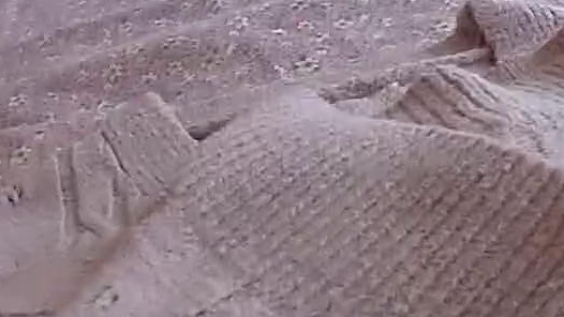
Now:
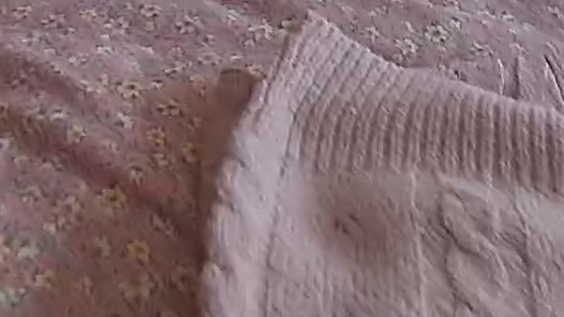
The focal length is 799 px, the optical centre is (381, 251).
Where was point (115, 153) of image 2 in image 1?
out of view
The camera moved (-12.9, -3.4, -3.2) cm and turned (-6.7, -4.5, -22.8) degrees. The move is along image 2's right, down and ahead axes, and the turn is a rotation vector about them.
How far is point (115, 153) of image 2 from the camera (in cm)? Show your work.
In image 1: out of view, so can't triangulate
Estimated depth ~ 27.7 cm
